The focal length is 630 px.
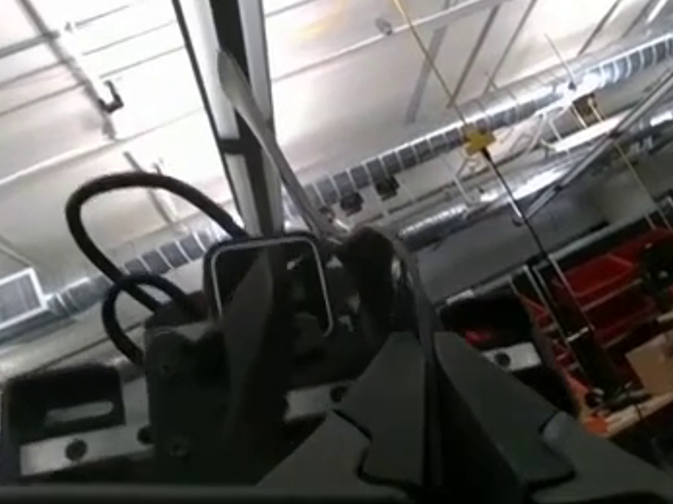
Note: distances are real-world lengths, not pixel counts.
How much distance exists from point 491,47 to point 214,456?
422.1 centimetres

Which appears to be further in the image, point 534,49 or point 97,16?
point 534,49

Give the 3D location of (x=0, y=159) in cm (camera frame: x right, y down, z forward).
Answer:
(-160.4, -44.1, 304.0)

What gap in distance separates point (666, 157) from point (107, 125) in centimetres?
424.0

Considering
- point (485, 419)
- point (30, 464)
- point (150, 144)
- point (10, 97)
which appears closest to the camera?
point (485, 419)

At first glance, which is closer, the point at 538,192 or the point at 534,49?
the point at 534,49

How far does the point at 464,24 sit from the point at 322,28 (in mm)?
992

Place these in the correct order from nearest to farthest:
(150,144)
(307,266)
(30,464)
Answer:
(30,464) → (307,266) → (150,144)

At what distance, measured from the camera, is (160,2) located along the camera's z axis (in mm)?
2564

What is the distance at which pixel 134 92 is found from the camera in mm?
2965

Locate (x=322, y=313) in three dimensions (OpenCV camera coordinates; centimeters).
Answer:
(-0.5, 2.4, 24.4)

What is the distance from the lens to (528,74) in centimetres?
452.3

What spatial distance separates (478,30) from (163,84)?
6.348ft

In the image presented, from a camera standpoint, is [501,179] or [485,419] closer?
[485,419]

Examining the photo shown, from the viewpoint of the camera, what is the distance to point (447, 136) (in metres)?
4.46

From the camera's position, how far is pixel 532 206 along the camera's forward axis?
5040 millimetres

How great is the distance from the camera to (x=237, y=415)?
0.15 m

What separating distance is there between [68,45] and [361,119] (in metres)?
2.01

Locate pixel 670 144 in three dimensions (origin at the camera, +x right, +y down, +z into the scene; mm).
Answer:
(2737, -882, 5011)

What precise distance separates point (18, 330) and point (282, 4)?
104.83 inches

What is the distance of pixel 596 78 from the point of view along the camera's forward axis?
180.22 inches

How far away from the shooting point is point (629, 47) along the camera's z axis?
456.1 centimetres

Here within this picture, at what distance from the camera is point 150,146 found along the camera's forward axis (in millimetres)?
3379
